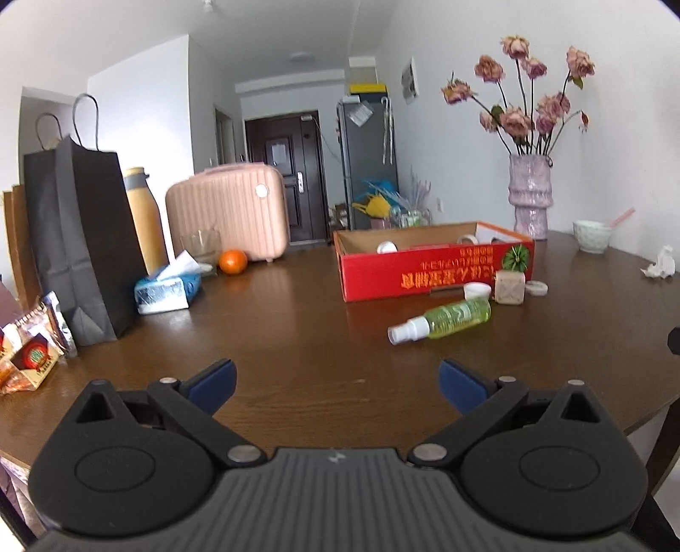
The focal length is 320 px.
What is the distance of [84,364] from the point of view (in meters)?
0.323

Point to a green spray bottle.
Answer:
(442,320)

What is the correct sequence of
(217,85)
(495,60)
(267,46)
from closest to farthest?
(495,60) → (267,46) → (217,85)

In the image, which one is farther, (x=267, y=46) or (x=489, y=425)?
(x=267, y=46)

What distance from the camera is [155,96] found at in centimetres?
233.0

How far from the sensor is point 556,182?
851 mm

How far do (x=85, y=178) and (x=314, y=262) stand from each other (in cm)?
50.4

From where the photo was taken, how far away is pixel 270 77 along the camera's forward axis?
3987 mm

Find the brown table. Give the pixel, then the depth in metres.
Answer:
(276, 331), 0.395 metres

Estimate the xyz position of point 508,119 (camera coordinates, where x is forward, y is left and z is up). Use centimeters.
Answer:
(57.1, -38.4, 36.8)

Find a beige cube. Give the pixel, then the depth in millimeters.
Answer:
(508, 286), 385 millimeters

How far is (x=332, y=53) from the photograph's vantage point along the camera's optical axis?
129.95 inches

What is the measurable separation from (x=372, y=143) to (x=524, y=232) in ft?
8.754

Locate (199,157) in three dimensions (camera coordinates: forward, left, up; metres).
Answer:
(2.788, 1.385, 1.258)

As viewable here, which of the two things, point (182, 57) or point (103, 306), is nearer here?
point (103, 306)

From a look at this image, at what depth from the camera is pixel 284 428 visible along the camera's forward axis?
0.744ft

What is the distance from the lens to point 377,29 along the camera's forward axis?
2.507 metres

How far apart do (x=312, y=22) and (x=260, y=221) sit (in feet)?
9.933

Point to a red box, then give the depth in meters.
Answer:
(433,263), 0.449 meters

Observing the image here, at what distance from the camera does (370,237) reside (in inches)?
26.06

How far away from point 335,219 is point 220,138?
2047 mm
